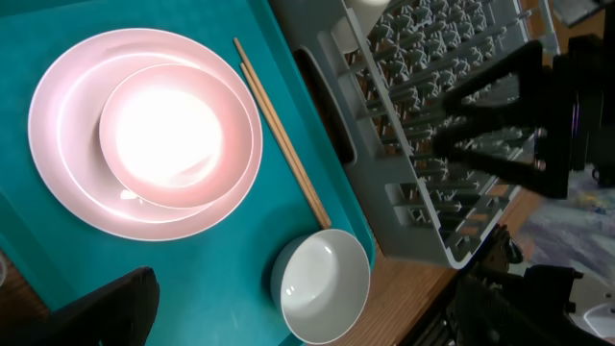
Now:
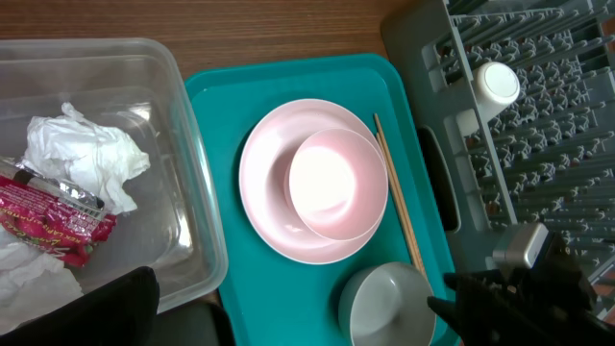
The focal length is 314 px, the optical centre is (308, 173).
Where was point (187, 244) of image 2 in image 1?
out of view
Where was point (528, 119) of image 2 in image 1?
[425, 24]
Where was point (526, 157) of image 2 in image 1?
[425, 67]
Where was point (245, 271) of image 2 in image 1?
[89, 266]
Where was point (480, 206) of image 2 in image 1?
[372, 129]
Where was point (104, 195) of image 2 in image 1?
out of view
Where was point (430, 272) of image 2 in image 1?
[333, 211]
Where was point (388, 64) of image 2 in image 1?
out of view
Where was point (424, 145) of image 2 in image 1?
[304, 70]
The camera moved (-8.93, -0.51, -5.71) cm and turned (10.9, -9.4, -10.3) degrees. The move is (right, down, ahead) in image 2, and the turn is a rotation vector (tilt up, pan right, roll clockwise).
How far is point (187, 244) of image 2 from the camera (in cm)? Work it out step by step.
Same point in image 1: out of view, so can't triangulate
Estimated depth ≈ 30.4 cm
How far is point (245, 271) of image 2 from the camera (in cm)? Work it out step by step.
Same point in image 1: (89, 266)
Lens distortion: small
Corrected for the turn = (89, 266) rotated by (-10.9, 9.4, 10.3) degrees = (130, 286)
Parallax in x = 130 − 245 = -115 px
Pixels from centre = 130 − 308 = -178 px
Depth = (focal length × move right − pixels from centre × move ahead) ÷ parallax = (314 × (-8.93) − (-178) × (-5.71)) ÷ (-115) = (-2804.02 − 1016.38) ÷ (-115) = -3820.4 ÷ (-115) = 33.2 cm
